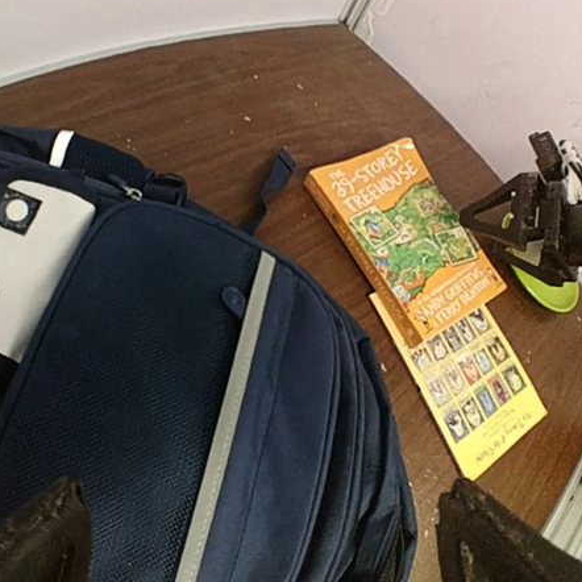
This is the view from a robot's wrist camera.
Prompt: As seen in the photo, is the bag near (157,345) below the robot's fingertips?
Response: No.

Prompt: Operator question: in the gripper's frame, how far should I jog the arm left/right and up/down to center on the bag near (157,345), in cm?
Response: The sideways and vertical offset from the gripper's axis to the bag near (157,345) is 5 cm to the left and 3 cm down.

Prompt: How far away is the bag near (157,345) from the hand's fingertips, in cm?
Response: Measured at the fingertips, my distance to the bag near (157,345) is 14 cm.

